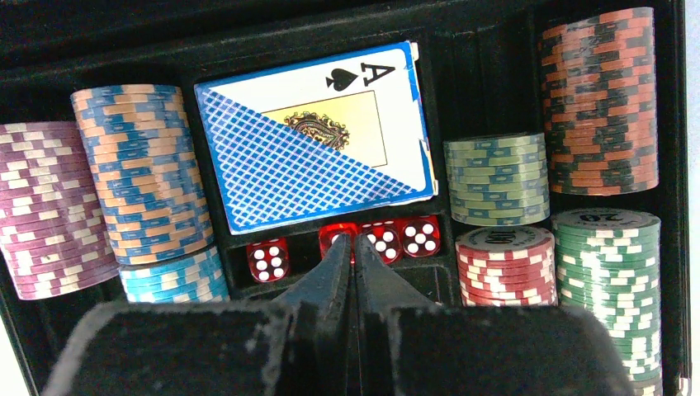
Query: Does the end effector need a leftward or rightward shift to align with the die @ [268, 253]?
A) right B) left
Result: B)
